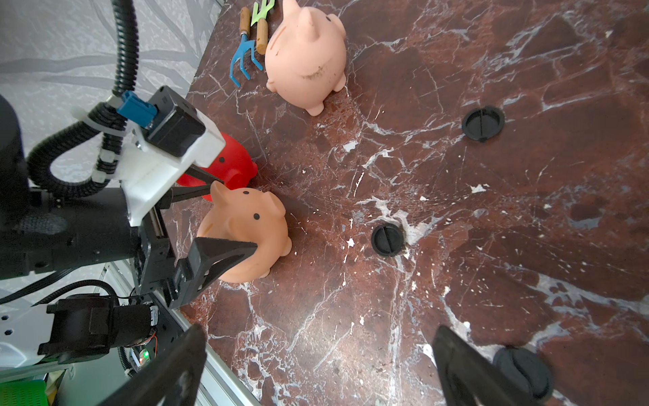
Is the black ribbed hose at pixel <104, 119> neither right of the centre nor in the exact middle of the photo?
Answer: yes
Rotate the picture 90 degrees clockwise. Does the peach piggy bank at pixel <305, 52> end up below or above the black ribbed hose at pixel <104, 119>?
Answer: below
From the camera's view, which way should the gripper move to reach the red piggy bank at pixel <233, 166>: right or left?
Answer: left
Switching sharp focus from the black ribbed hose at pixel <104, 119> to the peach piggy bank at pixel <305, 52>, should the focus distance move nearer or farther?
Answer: farther
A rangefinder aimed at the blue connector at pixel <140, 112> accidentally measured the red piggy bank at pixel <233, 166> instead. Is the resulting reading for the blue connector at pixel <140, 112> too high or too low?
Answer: too high
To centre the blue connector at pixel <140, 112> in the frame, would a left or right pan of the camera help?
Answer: left
